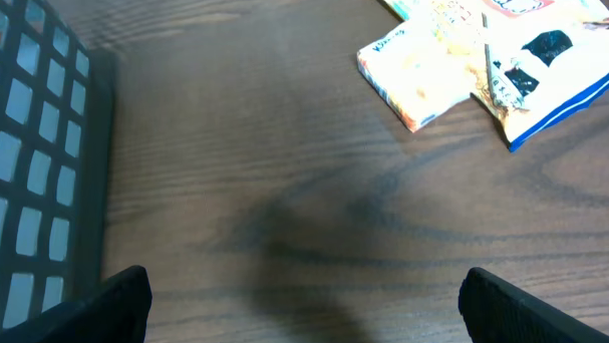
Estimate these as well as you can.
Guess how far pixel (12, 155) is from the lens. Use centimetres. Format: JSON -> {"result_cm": 17.6}
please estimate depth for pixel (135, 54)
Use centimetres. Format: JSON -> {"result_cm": 31.7}
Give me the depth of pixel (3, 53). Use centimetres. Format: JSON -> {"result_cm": 18.0}
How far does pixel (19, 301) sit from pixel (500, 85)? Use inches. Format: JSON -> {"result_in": 12.2}
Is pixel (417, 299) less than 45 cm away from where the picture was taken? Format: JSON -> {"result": true}
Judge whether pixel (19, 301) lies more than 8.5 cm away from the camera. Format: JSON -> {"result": true}
